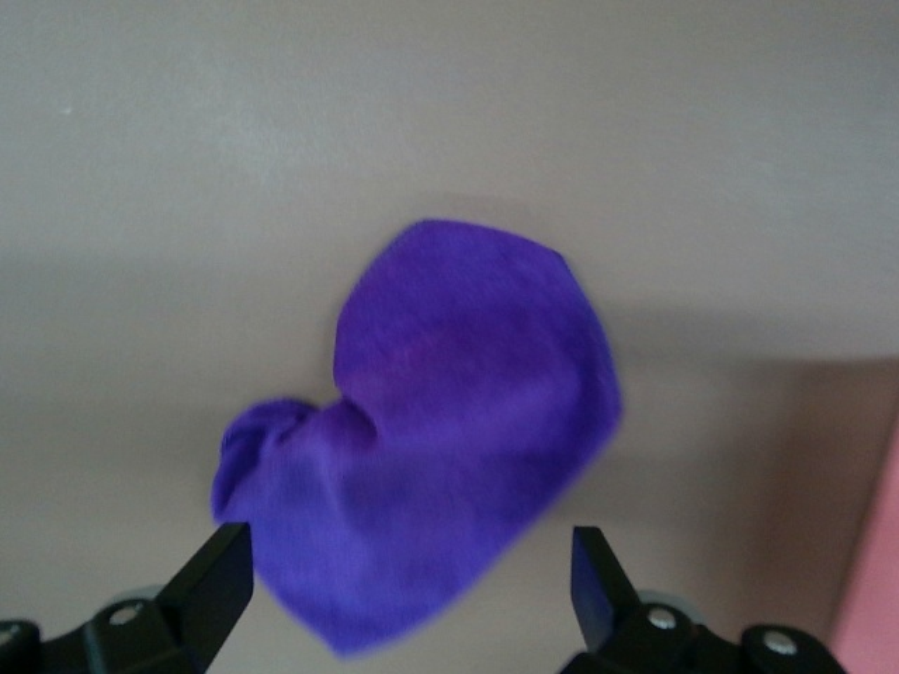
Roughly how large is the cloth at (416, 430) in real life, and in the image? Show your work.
True size ≈ 22.3 cm
Opposite edges: (269, 588), (568, 269)
Size in the image = sqrt((568 - 269)^2 + (588 - 269)^2) = 437 px
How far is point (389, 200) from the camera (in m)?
0.255
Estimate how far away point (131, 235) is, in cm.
26.2
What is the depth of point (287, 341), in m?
0.271
